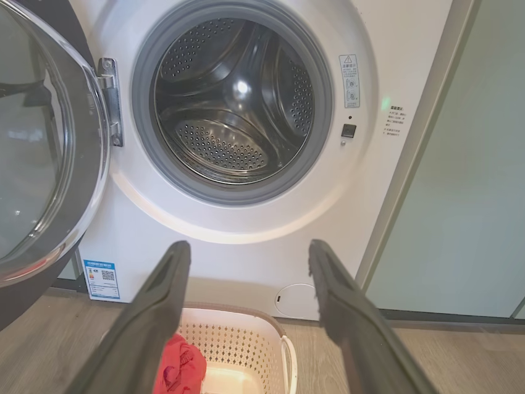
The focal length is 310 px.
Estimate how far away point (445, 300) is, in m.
0.717
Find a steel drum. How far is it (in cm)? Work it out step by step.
Pixel: (235, 105)
Opposite edges: (155, 101), (312, 101)
Size in pixels = 312 - 155 = 157 px
Real size ~ 26.0 cm
Depth = focal length * real size / size in pixels = 310 * 26.0 / 157 = 51.3 cm
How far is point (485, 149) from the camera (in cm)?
53.6
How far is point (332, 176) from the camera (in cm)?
56.7
